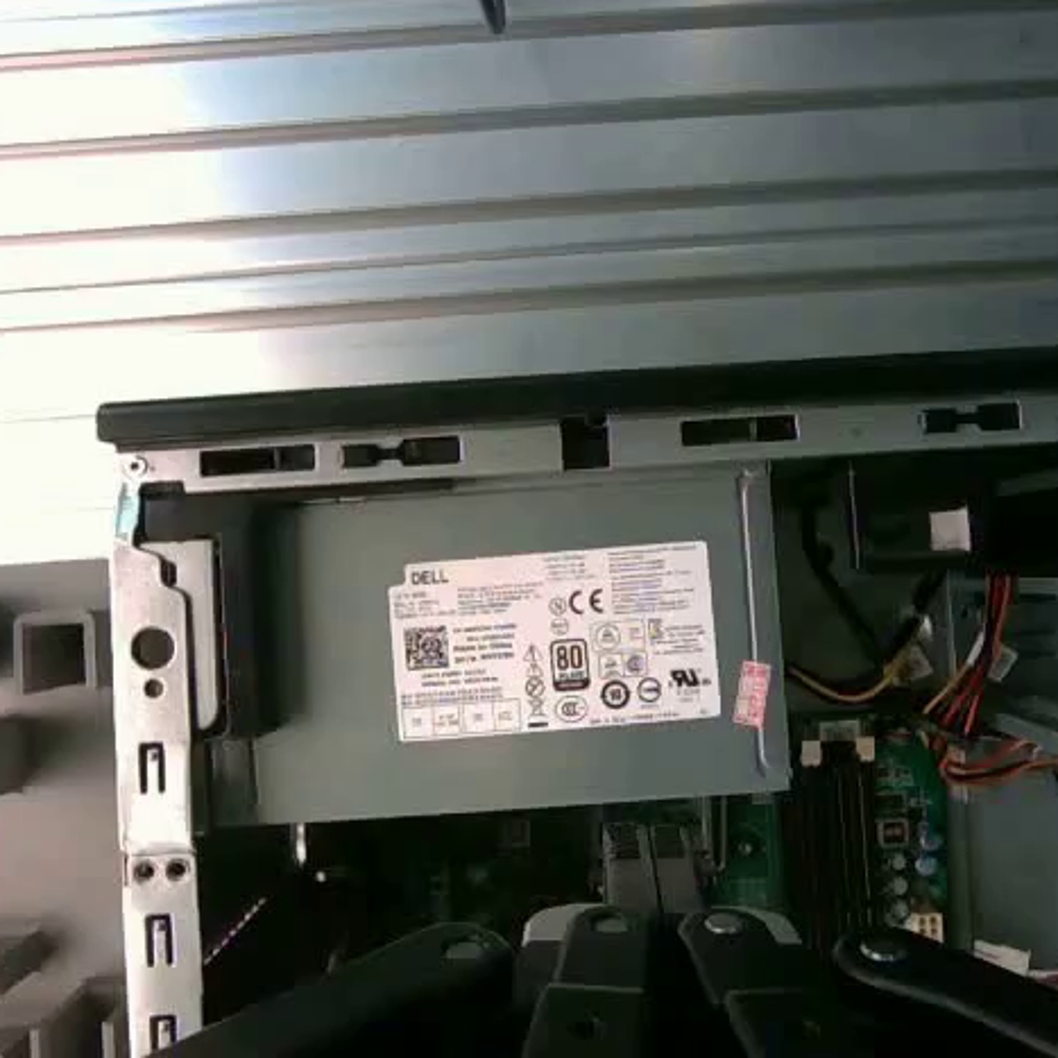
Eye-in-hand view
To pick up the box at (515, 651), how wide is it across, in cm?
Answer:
About 7.7 centimeters.
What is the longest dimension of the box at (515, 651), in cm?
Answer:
About 12.1 centimeters.
